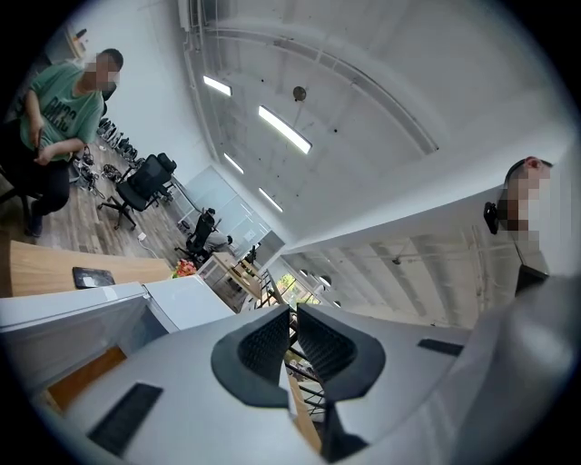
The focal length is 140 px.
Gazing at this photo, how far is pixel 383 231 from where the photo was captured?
1.147 metres

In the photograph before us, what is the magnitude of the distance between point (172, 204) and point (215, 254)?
397.8 centimetres

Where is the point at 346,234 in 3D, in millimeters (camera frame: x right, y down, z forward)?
(696, -8, 1690)

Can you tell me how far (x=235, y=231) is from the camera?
5314mm

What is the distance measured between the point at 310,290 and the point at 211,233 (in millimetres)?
5467

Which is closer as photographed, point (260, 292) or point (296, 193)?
point (260, 292)

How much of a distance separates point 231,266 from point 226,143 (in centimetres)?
535.3

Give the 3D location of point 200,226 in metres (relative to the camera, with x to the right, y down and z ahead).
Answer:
(-1.744, -0.168, 2.327)

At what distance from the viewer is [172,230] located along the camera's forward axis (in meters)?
2.847

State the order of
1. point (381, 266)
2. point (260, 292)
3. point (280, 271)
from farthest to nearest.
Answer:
point (280, 271), point (381, 266), point (260, 292)

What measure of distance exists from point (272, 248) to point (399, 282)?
16.113ft

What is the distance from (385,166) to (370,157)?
304 millimetres

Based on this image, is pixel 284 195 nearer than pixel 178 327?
No

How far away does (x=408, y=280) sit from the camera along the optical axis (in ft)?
10.629

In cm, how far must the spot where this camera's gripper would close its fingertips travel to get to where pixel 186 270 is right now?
70.3

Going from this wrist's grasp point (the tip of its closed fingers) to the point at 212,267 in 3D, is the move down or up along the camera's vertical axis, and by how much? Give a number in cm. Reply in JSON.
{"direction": "down", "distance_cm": 63.6}

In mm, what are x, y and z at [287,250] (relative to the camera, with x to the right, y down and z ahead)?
(-187, 598, 5491)

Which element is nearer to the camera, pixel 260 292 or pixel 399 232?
pixel 399 232

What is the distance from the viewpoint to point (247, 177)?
557.4 cm

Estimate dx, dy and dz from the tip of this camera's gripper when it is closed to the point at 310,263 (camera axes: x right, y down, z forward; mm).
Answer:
(970, 1493, 7212)

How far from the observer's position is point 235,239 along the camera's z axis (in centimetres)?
527.1

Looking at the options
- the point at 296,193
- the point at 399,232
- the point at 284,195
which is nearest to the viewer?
the point at 399,232

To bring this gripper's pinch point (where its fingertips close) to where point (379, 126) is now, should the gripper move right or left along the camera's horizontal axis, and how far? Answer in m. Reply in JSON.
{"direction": "right", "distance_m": 1.328}

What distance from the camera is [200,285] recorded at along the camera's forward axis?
40.3 centimetres

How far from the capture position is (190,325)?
0.225 meters

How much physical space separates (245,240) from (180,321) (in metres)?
5.444

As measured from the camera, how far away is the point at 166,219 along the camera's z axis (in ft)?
9.545
